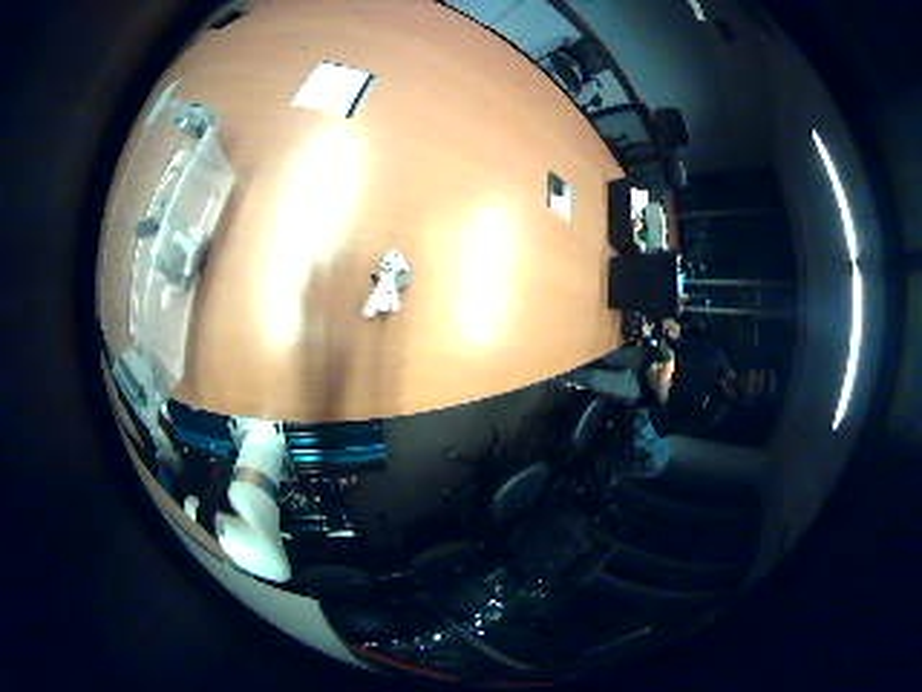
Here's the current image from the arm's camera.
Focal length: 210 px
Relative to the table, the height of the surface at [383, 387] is 0 millimetres.
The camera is 445 millimetres above the table.
